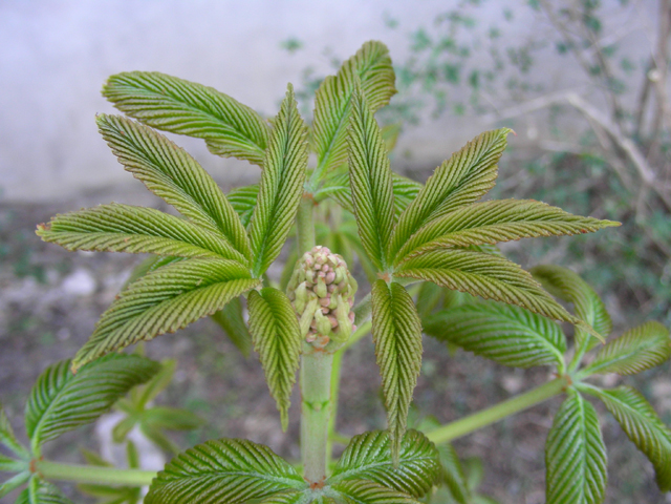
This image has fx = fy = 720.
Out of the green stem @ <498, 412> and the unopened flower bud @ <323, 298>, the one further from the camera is the green stem.
